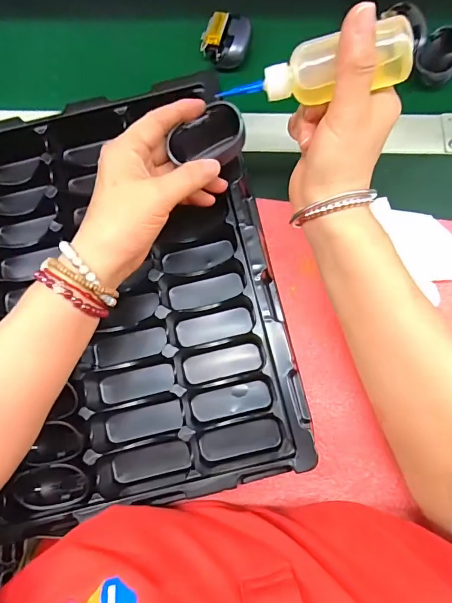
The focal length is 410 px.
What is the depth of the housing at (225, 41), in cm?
39.6
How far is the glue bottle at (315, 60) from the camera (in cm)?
24.8
